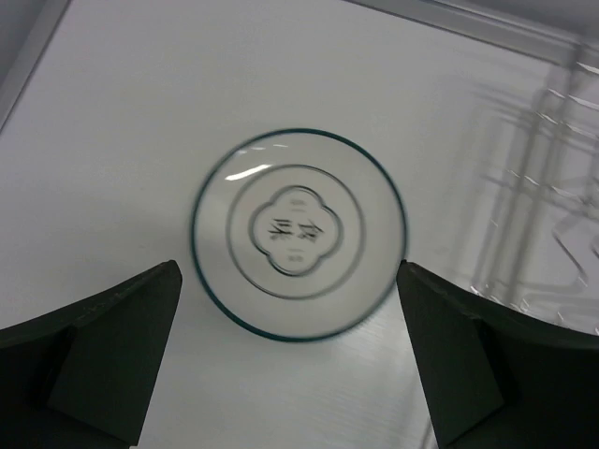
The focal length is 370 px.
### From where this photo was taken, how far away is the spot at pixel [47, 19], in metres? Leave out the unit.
0.370

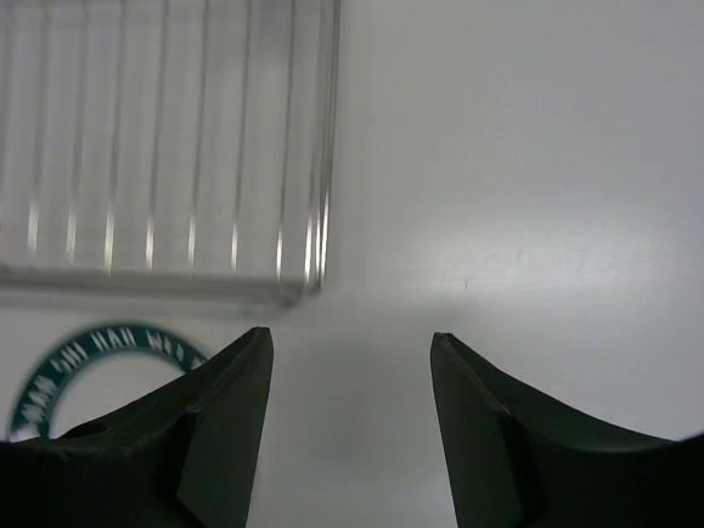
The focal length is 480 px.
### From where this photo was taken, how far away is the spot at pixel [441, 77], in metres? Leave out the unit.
0.306

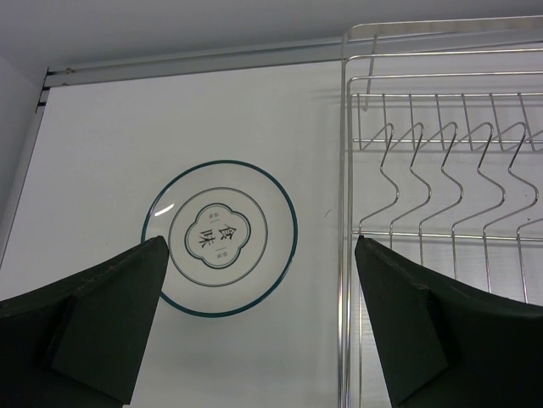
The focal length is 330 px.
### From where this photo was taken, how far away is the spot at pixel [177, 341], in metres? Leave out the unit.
0.355

